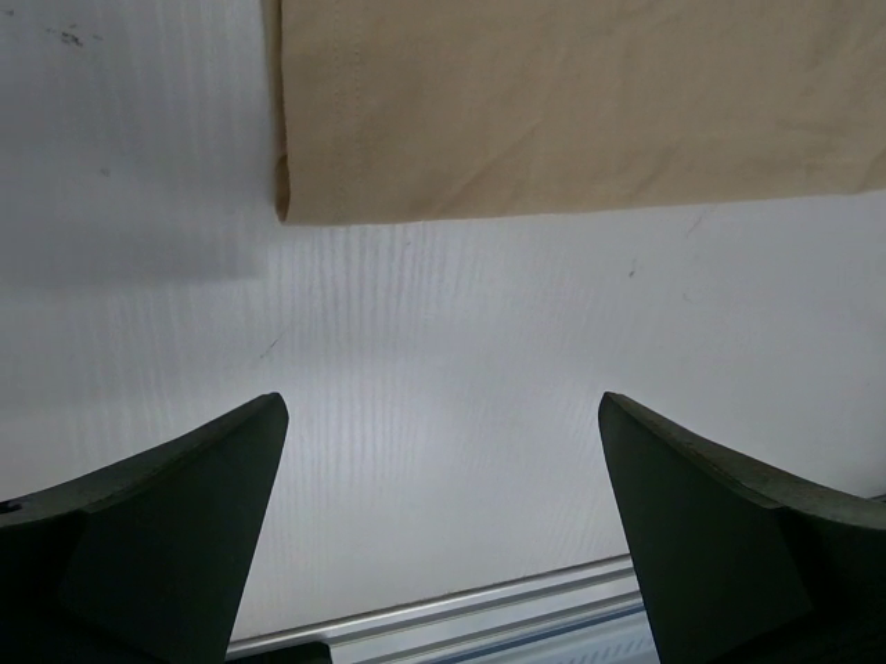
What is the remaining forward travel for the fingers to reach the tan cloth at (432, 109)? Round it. 8 centimetres more.
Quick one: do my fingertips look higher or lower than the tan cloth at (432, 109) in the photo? The fingertips are lower in the photo.
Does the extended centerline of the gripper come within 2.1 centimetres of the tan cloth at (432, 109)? no
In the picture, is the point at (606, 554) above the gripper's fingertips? No.
